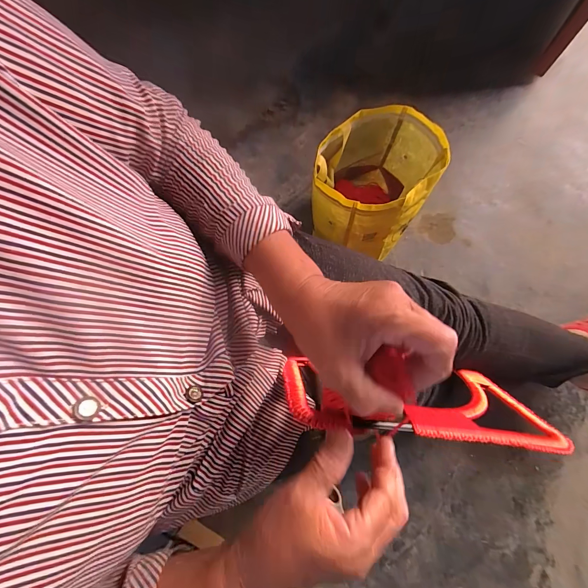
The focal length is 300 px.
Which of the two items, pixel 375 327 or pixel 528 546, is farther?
pixel 528 546

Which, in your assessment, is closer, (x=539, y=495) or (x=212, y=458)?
(x=212, y=458)

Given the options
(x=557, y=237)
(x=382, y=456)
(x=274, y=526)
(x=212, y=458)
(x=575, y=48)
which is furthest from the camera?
(x=575, y=48)

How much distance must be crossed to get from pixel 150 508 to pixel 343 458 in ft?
0.645

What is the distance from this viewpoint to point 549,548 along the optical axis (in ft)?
2.058

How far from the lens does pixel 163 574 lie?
0.814 ft

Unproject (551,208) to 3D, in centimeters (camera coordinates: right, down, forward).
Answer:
(69.2, -23.0, 77.8)

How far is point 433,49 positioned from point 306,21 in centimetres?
44.9

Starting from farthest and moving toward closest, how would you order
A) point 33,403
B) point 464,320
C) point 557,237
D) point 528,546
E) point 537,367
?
point 557,237 → point 528,546 → point 537,367 → point 464,320 → point 33,403

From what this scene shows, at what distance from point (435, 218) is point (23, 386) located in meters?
0.861

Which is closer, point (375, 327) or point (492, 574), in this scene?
point (375, 327)

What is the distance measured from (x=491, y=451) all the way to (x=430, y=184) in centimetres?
59.7

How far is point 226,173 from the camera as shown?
27.1 cm

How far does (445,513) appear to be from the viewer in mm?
641

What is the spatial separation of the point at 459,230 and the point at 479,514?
2.147 ft

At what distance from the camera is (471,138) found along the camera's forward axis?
2.759 feet

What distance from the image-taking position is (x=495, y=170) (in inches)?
32.07

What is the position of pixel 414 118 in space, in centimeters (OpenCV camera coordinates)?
(24.4, -35.5, 58.8)

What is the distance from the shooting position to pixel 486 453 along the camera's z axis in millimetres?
660

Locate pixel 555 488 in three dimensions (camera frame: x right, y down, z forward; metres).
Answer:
(0.564, 0.418, 0.638)

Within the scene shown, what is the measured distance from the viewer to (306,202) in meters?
0.828

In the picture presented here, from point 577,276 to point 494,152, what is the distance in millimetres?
397

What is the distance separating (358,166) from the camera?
0.748 m
